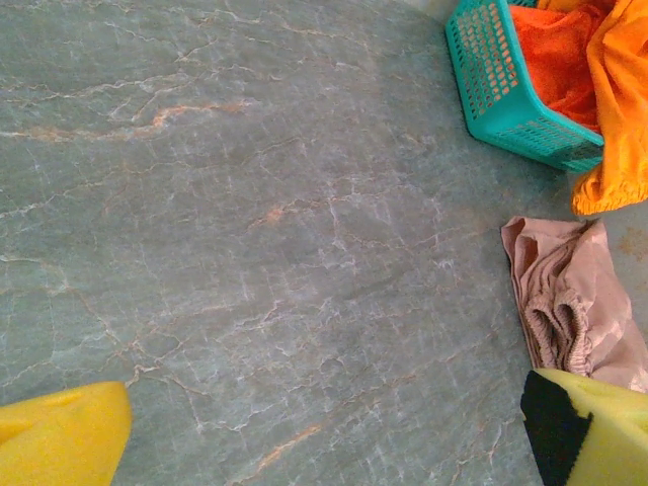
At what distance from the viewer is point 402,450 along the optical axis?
32.8 centimetres

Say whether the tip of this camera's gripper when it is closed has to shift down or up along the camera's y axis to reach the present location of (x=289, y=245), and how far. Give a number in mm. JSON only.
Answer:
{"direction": "up", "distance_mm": 33}

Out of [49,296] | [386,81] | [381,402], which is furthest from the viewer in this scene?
[386,81]

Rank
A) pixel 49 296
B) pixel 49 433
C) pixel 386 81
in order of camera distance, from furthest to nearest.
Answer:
pixel 386 81 → pixel 49 296 → pixel 49 433

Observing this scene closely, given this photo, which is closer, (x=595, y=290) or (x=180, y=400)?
(x=180, y=400)

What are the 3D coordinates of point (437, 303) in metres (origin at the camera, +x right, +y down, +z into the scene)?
(0.121, 0.060, 0.404)

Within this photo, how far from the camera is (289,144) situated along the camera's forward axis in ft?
1.184

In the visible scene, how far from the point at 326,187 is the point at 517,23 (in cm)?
43.1

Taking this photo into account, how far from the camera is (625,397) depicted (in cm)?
7.4

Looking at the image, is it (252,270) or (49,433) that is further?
(252,270)

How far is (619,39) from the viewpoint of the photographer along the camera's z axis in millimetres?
540

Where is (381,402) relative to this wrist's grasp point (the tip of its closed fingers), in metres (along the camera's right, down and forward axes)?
(0.051, 0.098, 0.238)

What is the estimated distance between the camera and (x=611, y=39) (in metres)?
0.548

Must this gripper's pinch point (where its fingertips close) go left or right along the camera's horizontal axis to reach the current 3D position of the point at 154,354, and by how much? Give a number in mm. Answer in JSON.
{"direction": "left", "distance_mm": 105}

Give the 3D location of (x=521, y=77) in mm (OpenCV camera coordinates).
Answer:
(223, -183, 434)

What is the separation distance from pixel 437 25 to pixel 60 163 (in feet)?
1.787

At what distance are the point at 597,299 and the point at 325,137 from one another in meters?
0.388

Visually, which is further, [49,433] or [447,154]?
[447,154]

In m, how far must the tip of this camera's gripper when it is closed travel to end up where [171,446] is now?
0.194

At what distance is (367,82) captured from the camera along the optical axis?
44.9 cm

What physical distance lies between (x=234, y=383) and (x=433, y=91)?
439 millimetres

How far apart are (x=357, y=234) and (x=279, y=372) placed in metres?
0.146

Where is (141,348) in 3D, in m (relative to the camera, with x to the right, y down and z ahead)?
(-0.111, 0.066, 0.248)

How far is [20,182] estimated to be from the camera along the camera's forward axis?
0.239 m

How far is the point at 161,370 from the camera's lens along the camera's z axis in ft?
0.821

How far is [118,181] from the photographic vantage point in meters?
0.270

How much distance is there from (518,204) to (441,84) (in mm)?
196
